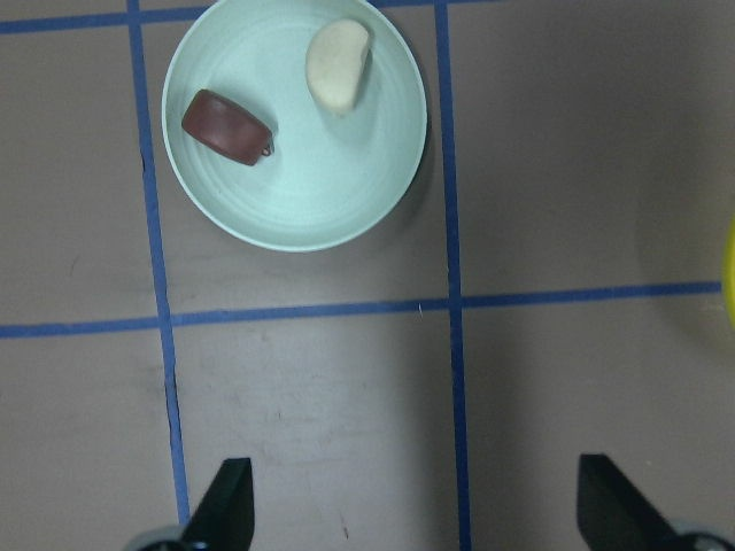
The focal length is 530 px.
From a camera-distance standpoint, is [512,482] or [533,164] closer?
[533,164]

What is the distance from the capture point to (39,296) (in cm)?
44.0

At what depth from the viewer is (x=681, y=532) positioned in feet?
1.511

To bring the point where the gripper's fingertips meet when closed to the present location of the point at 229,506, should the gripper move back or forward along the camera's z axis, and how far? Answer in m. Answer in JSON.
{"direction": "back", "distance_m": 0.038}

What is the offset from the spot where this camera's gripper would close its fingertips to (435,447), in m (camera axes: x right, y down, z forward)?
(0.042, 0.089, 0.293)

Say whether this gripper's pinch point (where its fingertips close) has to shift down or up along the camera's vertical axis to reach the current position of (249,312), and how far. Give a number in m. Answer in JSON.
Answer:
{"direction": "up", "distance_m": 0.027}

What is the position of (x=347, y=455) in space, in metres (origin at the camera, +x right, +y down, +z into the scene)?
(-0.021, 0.155, 0.454)

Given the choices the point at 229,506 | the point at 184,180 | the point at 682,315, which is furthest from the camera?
the point at 682,315

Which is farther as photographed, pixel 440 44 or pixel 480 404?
pixel 480 404

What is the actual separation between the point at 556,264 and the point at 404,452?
203 mm

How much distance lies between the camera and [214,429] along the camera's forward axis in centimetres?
45.2

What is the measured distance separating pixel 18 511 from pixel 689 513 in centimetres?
58.4

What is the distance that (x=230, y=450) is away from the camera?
17.89 inches

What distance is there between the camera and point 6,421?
45.2 centimetres

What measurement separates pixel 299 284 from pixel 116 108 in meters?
0.202

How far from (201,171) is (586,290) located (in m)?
0.327

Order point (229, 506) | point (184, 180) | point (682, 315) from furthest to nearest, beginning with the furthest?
point (682, 315), point (184, 180), point (229, 506)

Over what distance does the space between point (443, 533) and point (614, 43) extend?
0.430 m

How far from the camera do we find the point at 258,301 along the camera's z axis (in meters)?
0.440

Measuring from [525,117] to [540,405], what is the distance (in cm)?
23.9

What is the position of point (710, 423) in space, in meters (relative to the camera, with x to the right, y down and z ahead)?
(0.288, 0.127, 0.450)

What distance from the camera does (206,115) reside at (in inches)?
15.16

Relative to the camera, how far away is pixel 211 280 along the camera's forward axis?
438mm

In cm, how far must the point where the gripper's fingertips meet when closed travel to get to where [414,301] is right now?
28.3

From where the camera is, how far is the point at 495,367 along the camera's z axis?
44.6 centimetres

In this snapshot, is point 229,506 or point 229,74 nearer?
point 229,506

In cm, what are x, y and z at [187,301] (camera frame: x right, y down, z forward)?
(-15.3, 2.2, 44.0)
